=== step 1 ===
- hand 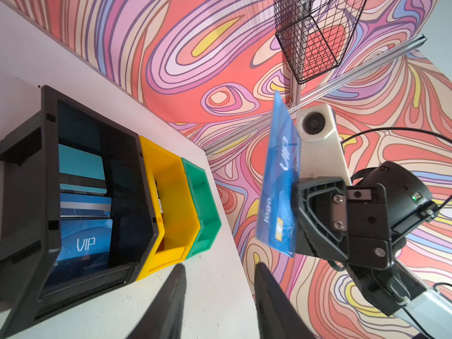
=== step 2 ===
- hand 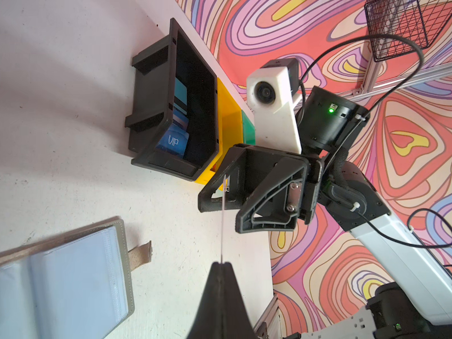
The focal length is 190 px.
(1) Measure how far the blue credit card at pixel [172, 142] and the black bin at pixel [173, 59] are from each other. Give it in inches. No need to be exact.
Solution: about 4 in
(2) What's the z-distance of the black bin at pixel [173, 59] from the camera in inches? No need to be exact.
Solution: about 9 in
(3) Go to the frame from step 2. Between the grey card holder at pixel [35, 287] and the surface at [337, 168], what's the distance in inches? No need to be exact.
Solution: about 13 in
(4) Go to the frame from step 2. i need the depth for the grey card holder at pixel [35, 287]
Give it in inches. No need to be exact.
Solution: about 6 in
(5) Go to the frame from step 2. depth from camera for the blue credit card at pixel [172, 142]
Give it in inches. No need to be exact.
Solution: about 12 in
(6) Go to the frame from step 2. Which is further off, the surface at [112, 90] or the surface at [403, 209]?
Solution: the surface at [403, 209]
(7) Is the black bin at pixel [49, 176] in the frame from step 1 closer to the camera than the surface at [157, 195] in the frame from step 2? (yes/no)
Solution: yes
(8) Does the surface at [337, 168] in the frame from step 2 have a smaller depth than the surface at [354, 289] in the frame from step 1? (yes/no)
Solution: yes
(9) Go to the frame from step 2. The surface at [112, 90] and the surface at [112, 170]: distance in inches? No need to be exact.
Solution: about 4 in
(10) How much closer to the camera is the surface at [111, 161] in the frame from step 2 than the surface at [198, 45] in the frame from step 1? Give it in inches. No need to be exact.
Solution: 9 in
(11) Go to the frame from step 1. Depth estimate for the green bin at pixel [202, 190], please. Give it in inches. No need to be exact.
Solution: about 19 in
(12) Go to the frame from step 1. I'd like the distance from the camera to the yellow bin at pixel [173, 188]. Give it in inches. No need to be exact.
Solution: about 15 in
